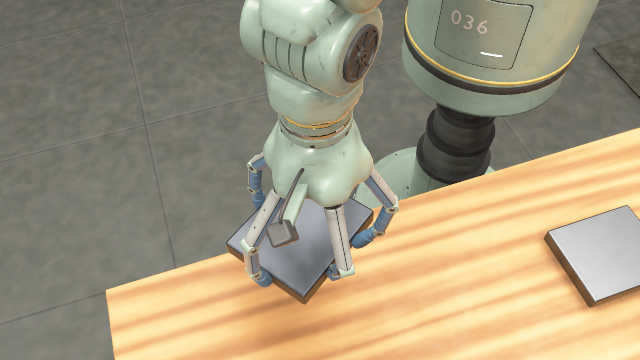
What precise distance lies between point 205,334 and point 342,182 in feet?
1.160

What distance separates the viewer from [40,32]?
226.9cm

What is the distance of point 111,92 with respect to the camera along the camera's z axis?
2066mm

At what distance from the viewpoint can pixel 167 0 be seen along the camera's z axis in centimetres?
237.9

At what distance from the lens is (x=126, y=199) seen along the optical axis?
1787 mm

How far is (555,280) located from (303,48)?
55.0 cm

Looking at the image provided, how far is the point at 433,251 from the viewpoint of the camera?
76.6 centimetres

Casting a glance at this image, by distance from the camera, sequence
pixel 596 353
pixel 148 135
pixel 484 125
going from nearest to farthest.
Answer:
pixel 596 353 → pixel 484 125 → pixel 148 135

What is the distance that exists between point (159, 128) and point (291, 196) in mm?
1618

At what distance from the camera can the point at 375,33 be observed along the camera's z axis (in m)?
0.363

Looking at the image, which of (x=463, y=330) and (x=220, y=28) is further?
(x=220, y=28)

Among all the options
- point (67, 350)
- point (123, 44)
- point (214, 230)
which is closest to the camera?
point (67, 350)

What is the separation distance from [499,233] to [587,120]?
1389 millimetres

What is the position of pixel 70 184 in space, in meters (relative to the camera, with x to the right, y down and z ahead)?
(-0.816, 0.015, 1.825)

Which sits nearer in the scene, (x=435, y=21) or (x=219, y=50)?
(x=435, y=21)

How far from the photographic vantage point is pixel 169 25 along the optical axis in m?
2.283

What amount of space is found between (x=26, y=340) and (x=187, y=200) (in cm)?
59.1

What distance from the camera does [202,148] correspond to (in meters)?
1.905

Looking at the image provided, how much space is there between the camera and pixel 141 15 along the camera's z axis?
2323 millimetres

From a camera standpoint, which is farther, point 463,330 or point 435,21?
point 435,21

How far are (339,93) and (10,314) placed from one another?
1550 mm

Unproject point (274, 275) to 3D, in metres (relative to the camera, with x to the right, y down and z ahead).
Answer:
(-0.047, 0.100, 0.582)

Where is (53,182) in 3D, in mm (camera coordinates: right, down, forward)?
(-875, 8, 1830)
